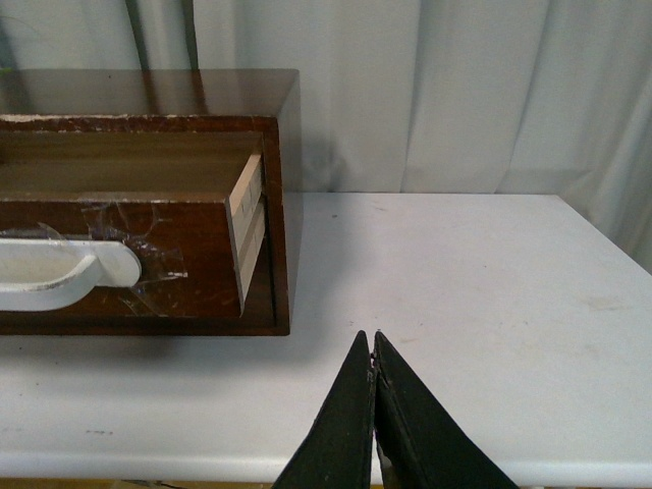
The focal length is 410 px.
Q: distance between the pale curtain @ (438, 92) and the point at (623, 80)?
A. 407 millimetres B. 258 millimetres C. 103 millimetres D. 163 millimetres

B.

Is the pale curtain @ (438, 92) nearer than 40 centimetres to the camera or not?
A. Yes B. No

B.

